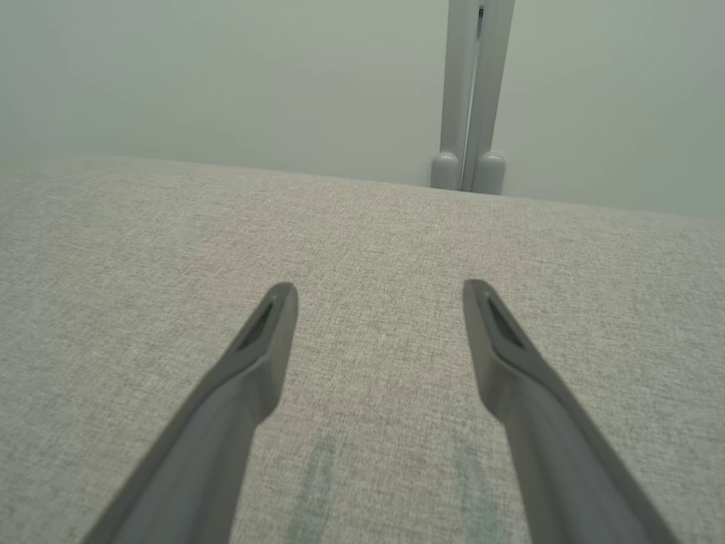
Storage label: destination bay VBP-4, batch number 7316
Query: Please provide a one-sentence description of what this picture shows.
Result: Two grey gripper fingers extend over a plain, light-coloured textured surface, with a pale wall and a pair of grey vertical posts in the background.
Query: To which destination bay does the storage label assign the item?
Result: The label assigns the item to destination bay VBP-4.
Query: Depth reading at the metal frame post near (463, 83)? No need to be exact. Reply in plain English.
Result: The camera is 20 inches from the metal frame post near (463, 83).
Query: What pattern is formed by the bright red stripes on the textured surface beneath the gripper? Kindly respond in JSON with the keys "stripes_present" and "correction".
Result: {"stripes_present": false, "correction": "The surface has no bright red stripes; it is a plain, greyish-beige colour with a fine texture."}
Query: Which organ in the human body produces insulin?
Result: The pancreas
